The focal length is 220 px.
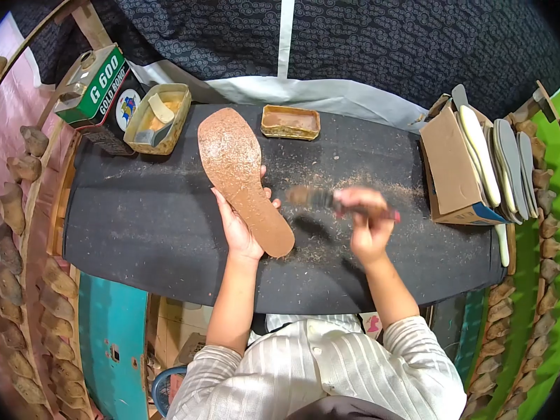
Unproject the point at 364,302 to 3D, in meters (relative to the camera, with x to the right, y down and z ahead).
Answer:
(0.180, 0.195, 0.402)

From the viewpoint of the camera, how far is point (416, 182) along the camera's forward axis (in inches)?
20.16

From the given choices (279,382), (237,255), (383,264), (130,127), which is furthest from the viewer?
(130,127)

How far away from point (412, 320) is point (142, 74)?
99.2 centimetres

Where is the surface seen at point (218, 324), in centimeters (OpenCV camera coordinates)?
(-10.8, 20.4, 33.6)

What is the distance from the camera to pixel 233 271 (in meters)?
0.327

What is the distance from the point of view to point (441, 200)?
1.291 ft

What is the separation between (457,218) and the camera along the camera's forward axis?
37.8 centimetres

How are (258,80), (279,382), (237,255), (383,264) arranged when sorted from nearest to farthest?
(279,382) < (383,264) < (237,255) < (258,80)

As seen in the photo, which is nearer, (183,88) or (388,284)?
(388,284)

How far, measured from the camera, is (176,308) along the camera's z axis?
3.730 feet

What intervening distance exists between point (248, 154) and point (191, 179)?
0.225m

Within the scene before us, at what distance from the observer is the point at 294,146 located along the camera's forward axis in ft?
1.569

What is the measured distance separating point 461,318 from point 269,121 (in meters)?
1.144

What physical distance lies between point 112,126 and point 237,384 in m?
0.505

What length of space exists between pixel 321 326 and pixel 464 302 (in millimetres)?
909

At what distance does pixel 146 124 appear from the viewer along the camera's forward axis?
17.14 inches

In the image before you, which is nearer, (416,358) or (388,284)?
(416,358)

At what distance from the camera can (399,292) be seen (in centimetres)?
30.6

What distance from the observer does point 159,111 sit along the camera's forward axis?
0.443 meters

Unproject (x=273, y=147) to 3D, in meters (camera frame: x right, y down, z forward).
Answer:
(-0.015, -0.142, 0.475)

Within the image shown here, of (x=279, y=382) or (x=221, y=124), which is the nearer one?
(x=279, y=382)

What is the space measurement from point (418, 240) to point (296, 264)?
0.306 metres
